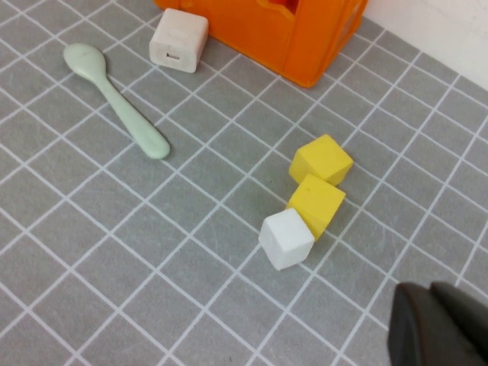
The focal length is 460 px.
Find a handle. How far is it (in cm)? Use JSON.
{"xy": [153, 144], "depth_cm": 41.9}
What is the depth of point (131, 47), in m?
0.482
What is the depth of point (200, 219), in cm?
39.2
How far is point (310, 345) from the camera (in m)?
0.350
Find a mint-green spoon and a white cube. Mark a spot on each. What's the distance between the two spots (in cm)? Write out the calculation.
Mint-green spoon: pixel (84, 59), depth ≈ 45.8 cm
White cube: pixel (177, 45), depth ≈ 45.6 cm
Difference across the image ≈ 9.2 cm
Depth difference = 45.8 − 45.6 = 0.2 cm
Straight-line distance = √(difference across the image² + depth difference²) = √(9.2² + 0.2²) = 9.2 cm
